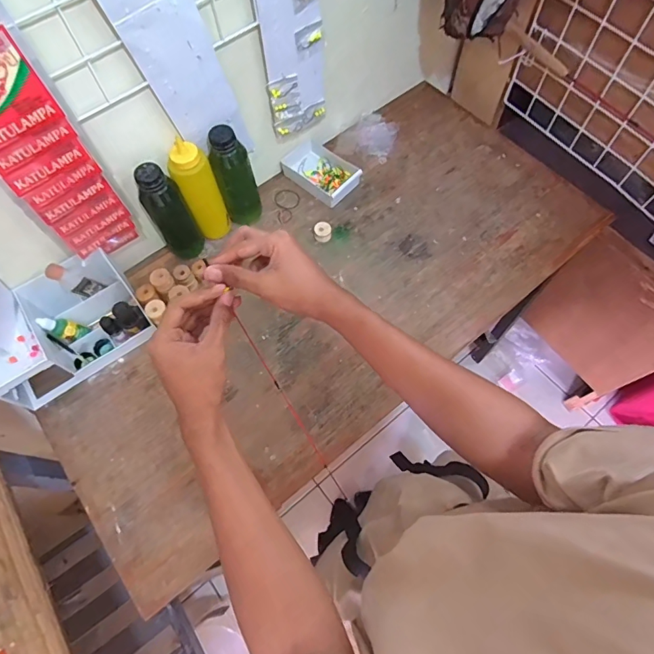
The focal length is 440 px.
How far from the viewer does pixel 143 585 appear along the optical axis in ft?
1.932

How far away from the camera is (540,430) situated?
0.379 meters

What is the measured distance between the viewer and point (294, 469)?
0.644 m

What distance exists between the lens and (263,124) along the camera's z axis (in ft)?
2.516

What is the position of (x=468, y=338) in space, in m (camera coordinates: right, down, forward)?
(0.240, 0.019, 0.741)

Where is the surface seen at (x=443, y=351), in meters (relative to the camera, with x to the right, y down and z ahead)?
(0.196, 0.042, 0.735)

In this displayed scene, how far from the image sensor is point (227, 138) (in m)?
0.676

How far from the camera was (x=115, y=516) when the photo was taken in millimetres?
627

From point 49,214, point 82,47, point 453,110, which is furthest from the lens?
point 453,110

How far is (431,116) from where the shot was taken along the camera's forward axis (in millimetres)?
902

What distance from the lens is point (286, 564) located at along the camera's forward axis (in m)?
0.365

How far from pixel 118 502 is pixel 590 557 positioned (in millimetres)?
604

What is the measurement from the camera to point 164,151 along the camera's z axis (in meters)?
0.662

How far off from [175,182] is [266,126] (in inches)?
7.85

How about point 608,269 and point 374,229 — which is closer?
point 374,229

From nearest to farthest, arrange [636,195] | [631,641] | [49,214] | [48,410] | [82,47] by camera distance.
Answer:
[631,641], [82,47], [49,214], [48,410], [636,195]

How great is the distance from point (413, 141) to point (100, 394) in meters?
0.738

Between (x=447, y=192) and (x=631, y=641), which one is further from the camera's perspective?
(x=447, y=192)

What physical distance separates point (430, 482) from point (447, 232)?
447 mm

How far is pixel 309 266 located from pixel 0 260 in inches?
20.04

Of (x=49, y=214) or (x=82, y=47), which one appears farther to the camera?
(x=49, y=214)

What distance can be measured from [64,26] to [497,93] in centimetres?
77.9

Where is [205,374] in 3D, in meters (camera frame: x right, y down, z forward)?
(-0.113, 0.044, 0.406)
